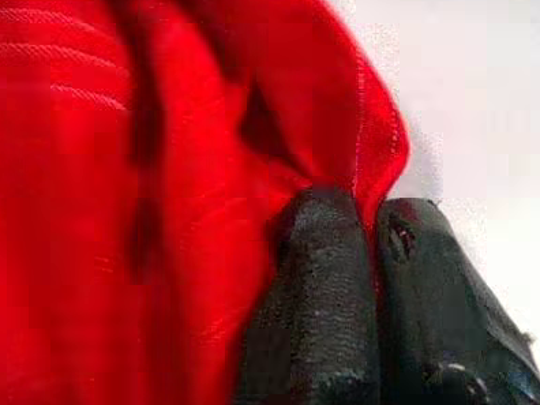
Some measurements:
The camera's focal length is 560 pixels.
- Which has the lower depth value, point [222, 207] or point [486, 213]?
- Point [222, 207].
- Please verify whether the lens is less than 3 centimetres from point [310, 284]. True or false?
- False.
- Estimate the camera's range to point [235, 197]. Round it. Write numbers in words.
- Nine centimetres.
- Give me the depth of point [205, 169]. Round it. Write numbers in words.
- Nine centimetres.
